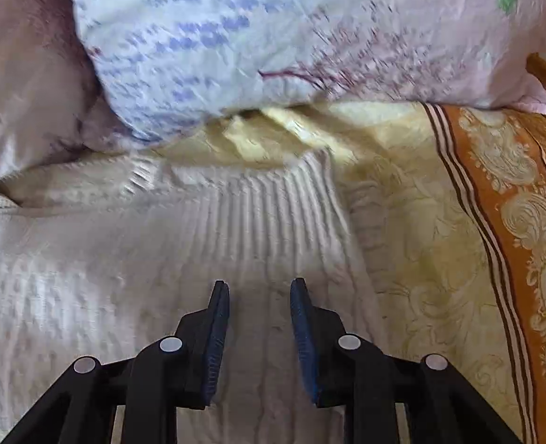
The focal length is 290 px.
Compute the depth of the sweater at pixel (96, 286) in camera coordinates. I need it in inches. -> ~5.3 inches.
What's the depth to the surface at (299, 213)? I need it in inches. -> ~5.8 inches.
Can you tell how far the surface at (398, 106) is from the camera? I need it in inches. -> ~7.4 inches.
